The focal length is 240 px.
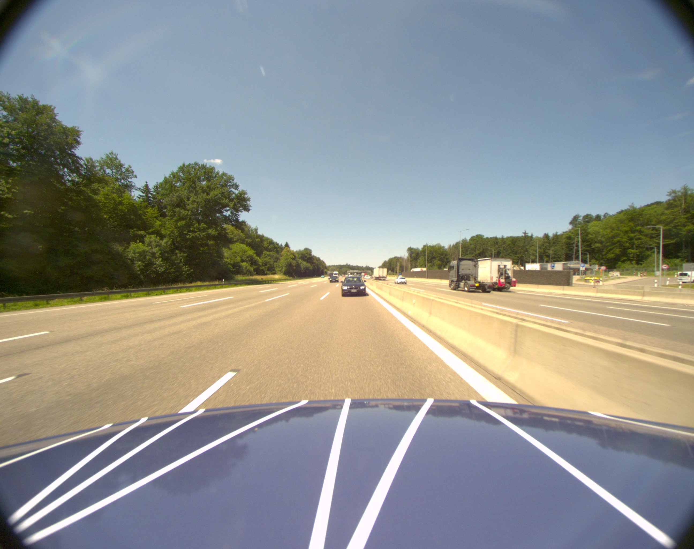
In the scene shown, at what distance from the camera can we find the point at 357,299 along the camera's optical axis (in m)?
15.9

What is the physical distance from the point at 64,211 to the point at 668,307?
2110 inches

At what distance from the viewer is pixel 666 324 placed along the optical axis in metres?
9.95

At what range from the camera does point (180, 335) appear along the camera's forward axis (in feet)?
23.7

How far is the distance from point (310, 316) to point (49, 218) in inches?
1368

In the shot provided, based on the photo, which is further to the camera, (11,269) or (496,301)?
(11,269)

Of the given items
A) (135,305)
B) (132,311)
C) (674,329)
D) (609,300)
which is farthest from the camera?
(609,300)

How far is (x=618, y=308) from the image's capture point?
15.0 meters

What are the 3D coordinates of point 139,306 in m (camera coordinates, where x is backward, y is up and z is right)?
(-15.30, -1.83, -13.09)

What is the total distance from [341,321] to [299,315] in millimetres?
2315

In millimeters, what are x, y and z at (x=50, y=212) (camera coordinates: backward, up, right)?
(-26123, 6876, -31932)

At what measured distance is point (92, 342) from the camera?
6652 millimetres

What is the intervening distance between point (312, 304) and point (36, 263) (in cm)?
3135

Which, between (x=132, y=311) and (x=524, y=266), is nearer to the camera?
(x=132, y=311)

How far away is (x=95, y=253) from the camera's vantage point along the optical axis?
28351mm

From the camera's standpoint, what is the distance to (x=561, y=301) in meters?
18.8

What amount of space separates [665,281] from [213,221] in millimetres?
76441

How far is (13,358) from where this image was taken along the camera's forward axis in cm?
550

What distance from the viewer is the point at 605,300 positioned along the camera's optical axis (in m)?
19.9

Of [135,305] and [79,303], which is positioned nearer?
[135,305]

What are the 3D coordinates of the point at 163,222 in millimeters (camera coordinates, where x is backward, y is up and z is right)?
(-50562, 11394, -38312)

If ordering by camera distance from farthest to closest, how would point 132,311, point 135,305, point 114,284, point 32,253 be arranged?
point 114,284
point 32,253
point 135,305
point 132,311

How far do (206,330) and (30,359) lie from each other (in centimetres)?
349
